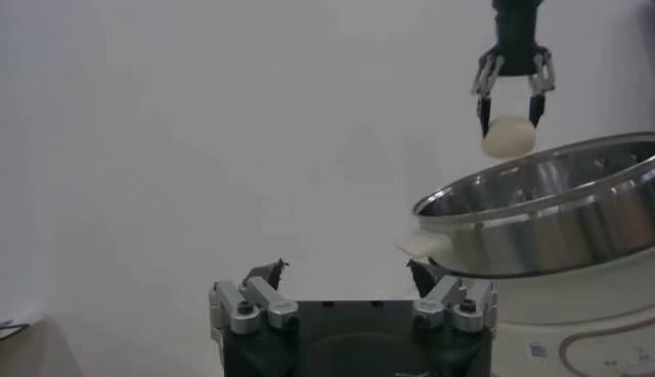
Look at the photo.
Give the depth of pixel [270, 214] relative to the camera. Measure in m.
0.649

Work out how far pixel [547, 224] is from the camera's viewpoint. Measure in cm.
29.3

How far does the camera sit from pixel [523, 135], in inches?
18.2

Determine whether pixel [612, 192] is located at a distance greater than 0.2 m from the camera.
Yes

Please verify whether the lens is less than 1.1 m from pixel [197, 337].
Yes

